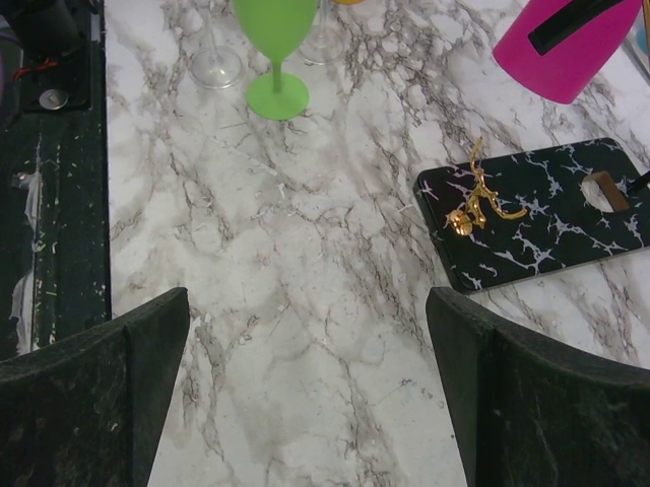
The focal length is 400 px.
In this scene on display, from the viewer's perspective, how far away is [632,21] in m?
0.29

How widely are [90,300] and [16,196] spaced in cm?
14.1

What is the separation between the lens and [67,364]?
79 mm

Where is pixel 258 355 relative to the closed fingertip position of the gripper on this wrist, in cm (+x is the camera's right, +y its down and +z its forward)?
(-5.4, 8.0, 20.8)

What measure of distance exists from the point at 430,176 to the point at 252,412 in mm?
292

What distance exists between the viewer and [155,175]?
1.385 feet

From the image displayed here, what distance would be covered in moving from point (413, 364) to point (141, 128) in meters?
0.38

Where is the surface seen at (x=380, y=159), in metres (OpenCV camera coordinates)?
(0.061, -0.097, 0.455)

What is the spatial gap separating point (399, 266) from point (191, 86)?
32.4cm

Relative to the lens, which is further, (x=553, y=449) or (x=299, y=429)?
(x=299, y=429)

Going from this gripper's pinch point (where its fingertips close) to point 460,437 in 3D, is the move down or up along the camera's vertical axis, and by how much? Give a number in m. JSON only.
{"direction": "down", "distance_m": 0.039}

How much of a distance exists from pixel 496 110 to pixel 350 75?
189mm

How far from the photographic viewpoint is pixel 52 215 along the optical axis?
39.3 centimetres

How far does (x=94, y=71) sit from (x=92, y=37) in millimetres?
59

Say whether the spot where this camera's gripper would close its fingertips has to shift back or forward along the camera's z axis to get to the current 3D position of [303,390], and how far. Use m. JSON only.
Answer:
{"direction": "forward", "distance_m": 0.199}

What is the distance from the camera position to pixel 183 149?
1.437ft

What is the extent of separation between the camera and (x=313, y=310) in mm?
378

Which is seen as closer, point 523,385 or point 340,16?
point 523,385

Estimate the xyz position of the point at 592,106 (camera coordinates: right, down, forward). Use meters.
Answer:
(0.350, -0.184, 0.521)

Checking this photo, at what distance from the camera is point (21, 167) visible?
1.341ft

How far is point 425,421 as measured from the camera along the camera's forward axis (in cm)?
34.6

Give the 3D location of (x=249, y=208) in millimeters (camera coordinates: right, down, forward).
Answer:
(-80, -38, 416)

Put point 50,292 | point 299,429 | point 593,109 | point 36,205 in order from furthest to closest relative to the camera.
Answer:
point 593,109
point 36,205
point 50,292
point 299,429

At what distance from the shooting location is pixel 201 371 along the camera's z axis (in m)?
0.35

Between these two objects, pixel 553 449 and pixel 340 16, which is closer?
pixel 553 449

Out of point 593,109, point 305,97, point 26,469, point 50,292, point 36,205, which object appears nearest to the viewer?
point 26,469

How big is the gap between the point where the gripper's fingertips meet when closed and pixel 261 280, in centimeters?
24.3
